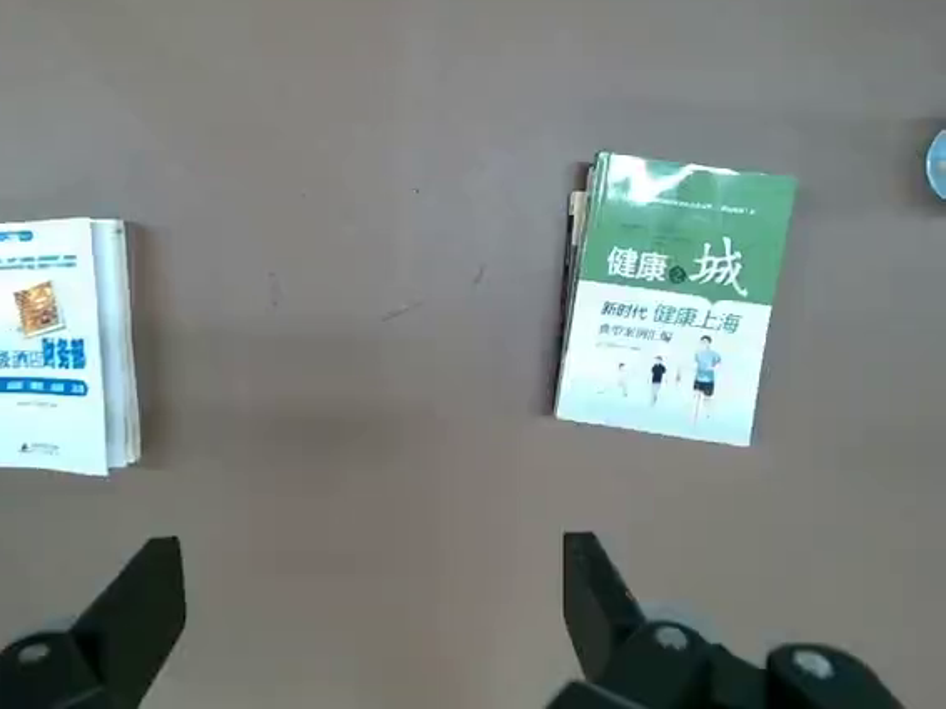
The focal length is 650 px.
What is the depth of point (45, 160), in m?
0.625
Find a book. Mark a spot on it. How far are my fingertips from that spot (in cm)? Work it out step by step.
Where the fingertips would meet: pixel (378, 537), depth: about 15.6 cm
Book: pixel (39, 287), depth: about 60.0 cm
Forward = object depth - fingertip depth = 60.0 - 15.6 = 44.4 cm
Right of the fingertips: about -34.2 cm
Down from the fingertips: about -7.7 cm
Total distance = sqrt(forward^2 + right^2 + down^2) = sqrt(44.4^2 + (-34.2)^2 + (-7.7)^2) = 56.6 cm
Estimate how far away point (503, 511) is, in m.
0.634
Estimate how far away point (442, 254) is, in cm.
61.6
